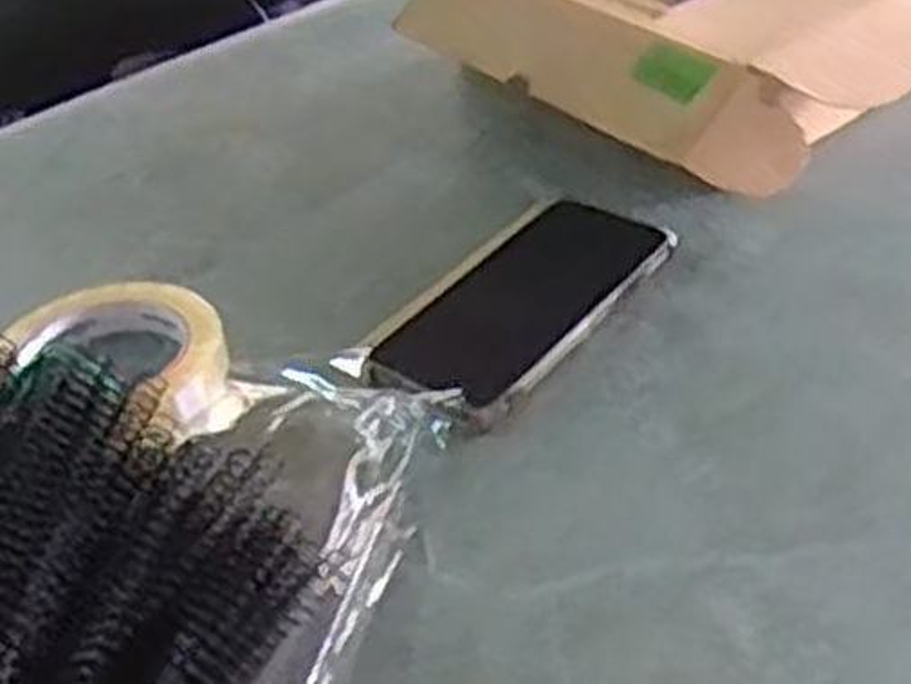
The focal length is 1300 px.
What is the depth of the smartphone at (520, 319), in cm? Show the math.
Edge pixels: (366, 378), (676, 237)
Actual span across the line of sight ≈ 17.1 cm
Span in pixels = sqrt((676 - 366)^2 + (378 - 237)^2) = 341 px
Depth = focal length * actual span / span in pixels = 1300 * 17.1 / 341 = 65.2 cm
